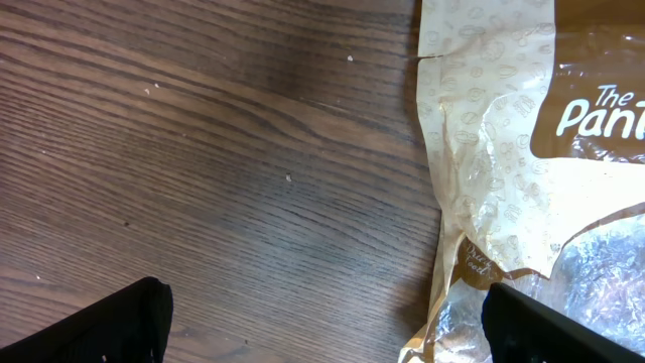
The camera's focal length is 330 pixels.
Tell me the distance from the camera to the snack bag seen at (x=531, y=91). 11.2 cm
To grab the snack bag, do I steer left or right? right
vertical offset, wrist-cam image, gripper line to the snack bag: up by 5.1 cm
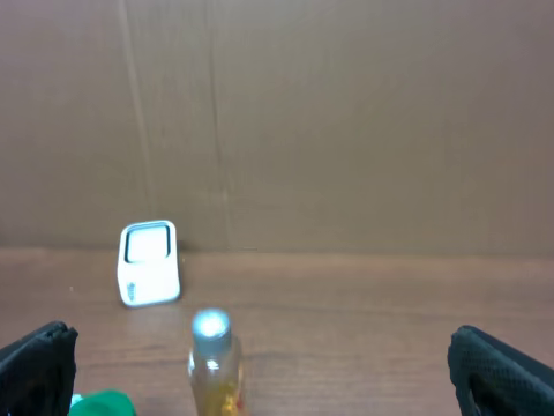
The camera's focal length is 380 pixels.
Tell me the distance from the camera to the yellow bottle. 29.8 cm
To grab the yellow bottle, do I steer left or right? left
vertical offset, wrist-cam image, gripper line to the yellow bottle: down by 16.7 cm
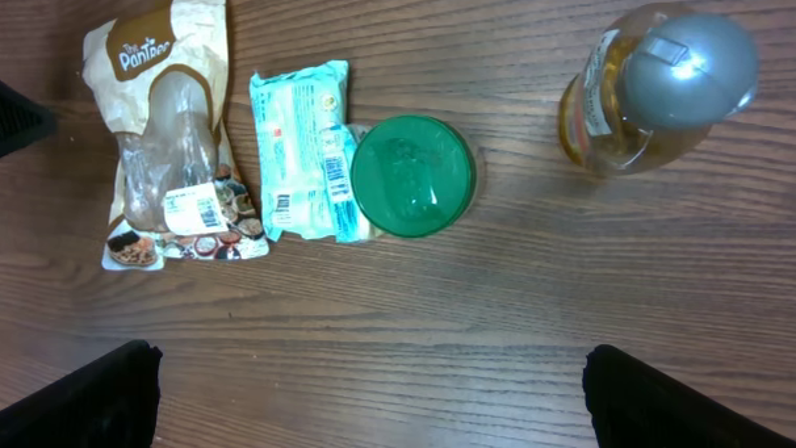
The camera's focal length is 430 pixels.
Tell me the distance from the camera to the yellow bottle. 11.4 cm
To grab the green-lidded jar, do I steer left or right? right
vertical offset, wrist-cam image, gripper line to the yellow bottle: up by 5.5 cm
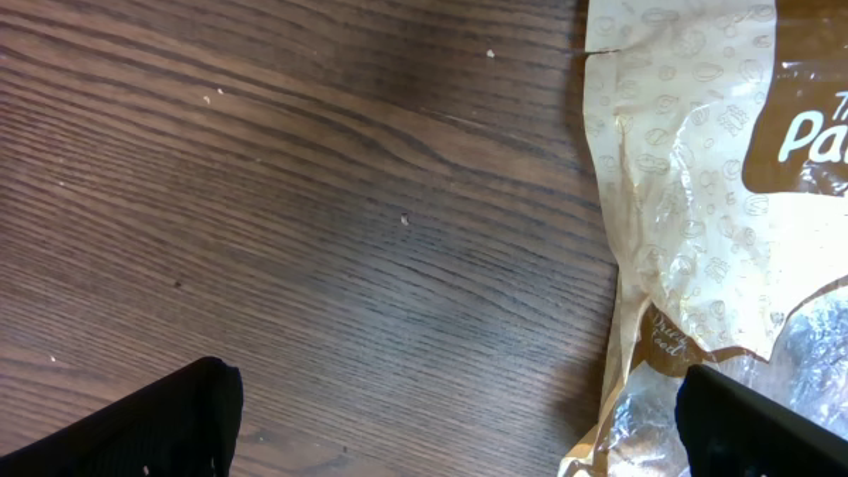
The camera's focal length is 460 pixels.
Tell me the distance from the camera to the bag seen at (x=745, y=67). 11.0 cm
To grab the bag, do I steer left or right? right
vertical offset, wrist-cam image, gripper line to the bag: up by 5.8 cm
